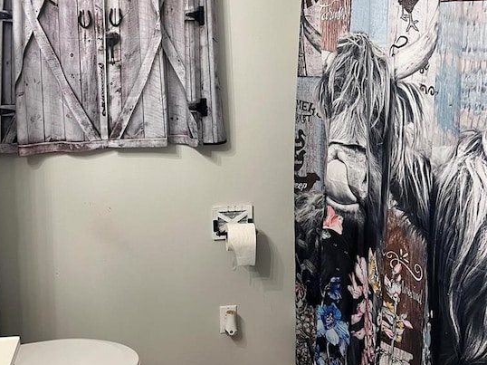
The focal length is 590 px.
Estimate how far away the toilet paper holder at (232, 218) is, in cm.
231.6
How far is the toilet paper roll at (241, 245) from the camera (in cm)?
223.2
